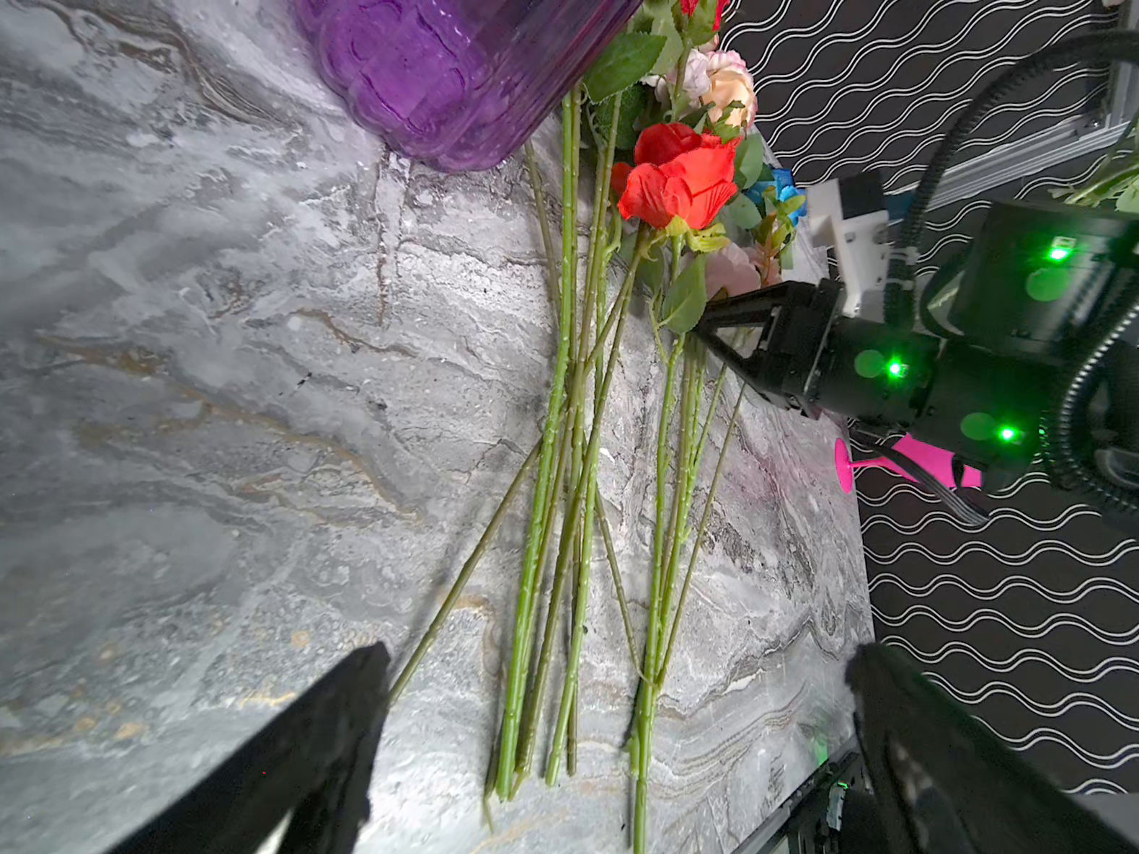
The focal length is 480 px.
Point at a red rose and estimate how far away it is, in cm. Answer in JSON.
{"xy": [680, 181], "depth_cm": 27.1}
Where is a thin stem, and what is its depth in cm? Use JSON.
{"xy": [522, 473], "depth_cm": 22.7}
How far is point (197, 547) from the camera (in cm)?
14.5
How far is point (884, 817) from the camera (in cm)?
8.8
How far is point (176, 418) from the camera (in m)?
0.146
